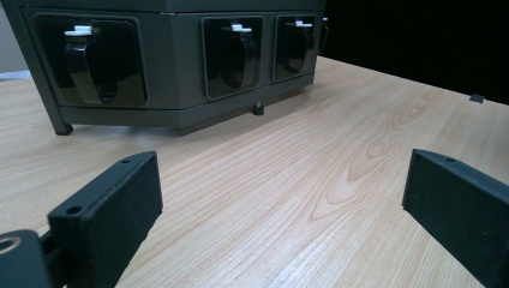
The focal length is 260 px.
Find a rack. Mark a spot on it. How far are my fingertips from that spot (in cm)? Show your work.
Where the fingertips would meet: at (276, 161), depth ~ 11.4 cm
Rack: at (174, 59), depth ~ 25.6 cm
Ahead = object depth - fingertip depth = 25.6 - 11.4 = 14.2 cm
Right of the fingertips ~ -8.8 cm
Down from the fingertips ~ -9.1 cm
Distance = sqrt(ahead**2 + right**2 + down**2) = sqrt(14.2**2 + (-8.8)**2 + (-9.1)**2) = 19.0 cm
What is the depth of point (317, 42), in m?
0.408
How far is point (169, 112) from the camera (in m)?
0.282
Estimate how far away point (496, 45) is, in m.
0.595
